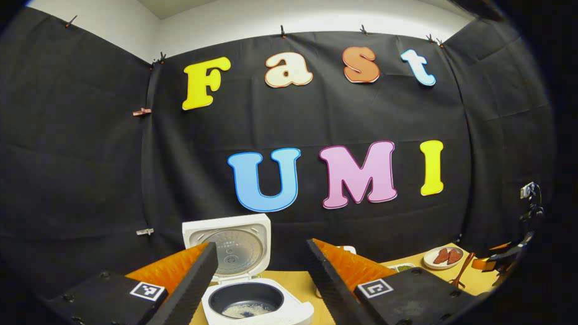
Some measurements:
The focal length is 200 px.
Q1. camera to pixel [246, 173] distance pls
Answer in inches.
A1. 34.7 inches

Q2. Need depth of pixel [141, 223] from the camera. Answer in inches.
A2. 30.4 inches

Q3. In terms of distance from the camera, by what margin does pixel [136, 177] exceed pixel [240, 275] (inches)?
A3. 11.0 inches

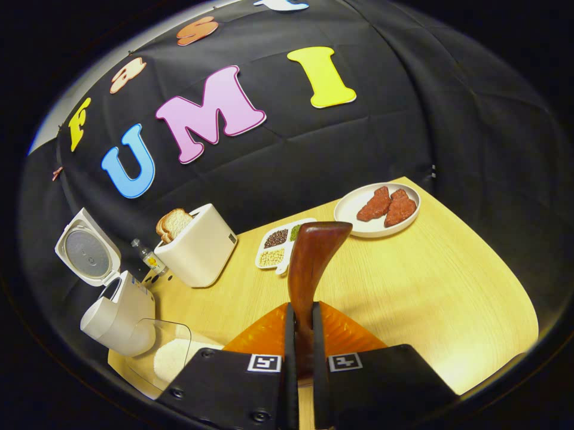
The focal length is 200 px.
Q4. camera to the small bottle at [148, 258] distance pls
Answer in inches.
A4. 22.9 inches

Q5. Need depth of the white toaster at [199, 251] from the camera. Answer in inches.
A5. 16.8 inches

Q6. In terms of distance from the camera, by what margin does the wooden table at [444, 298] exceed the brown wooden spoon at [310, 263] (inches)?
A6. 2.2 inches

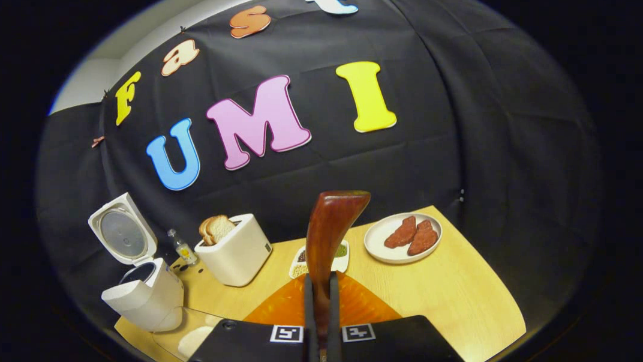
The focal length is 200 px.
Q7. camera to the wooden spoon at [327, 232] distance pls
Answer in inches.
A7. 3.9 inches

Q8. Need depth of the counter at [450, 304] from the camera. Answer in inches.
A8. 7.6 inches

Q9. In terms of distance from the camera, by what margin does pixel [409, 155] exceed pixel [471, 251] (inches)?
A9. 14.0 inches

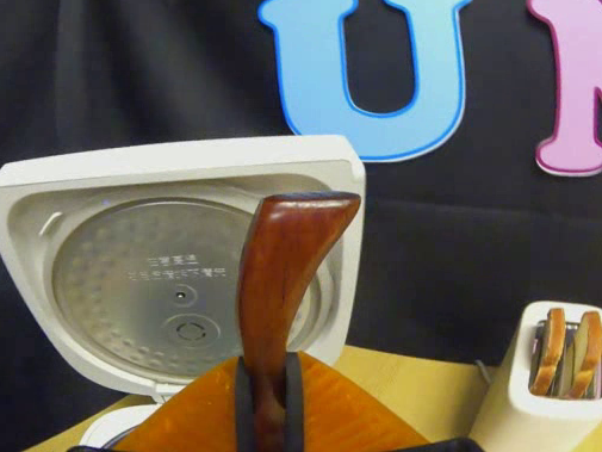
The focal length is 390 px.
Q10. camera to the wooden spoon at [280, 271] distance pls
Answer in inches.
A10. 4.1 inches

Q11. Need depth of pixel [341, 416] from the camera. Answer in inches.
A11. 3.7 inches

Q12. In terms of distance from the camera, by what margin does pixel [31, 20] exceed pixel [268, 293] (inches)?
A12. 21.6 inches

